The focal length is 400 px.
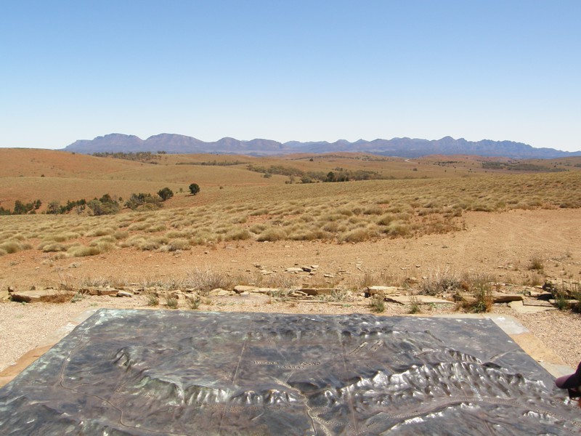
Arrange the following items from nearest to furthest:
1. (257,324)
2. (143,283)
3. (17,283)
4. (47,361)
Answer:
(47,361) → (257,324) → (143,283) → (17,283)

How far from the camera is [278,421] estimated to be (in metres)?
3.02

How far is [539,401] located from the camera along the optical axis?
10.8 feet

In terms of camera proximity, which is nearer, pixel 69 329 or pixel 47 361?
pixel 47 361

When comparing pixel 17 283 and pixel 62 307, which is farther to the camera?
pixel 17 283

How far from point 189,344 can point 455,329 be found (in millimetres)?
2982

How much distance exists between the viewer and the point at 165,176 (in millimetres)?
74562

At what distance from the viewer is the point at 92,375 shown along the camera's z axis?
3.66 m

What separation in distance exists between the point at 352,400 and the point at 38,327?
5.41 meters

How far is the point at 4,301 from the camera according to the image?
7.59 meters

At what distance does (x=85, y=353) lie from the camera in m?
4.07

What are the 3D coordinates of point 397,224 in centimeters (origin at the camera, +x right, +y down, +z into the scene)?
(432, 28, 1630)

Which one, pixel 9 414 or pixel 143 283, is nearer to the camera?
pixel 9 414

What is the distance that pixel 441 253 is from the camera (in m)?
12.5

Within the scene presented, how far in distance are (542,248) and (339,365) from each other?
11.6 metres

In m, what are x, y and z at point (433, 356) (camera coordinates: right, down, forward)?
(1.37, 1.32, 3.85)

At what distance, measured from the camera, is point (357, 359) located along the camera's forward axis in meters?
3.86

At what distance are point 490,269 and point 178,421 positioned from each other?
31.3ft

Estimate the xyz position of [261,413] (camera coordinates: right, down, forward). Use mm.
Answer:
(-221, 1505, 3107)

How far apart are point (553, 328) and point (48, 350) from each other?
21.8 feet

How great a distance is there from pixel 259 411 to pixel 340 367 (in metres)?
0.92

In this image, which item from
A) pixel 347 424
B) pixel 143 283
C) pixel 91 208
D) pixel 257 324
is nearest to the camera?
pixel 347 424

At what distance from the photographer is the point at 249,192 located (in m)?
42.5
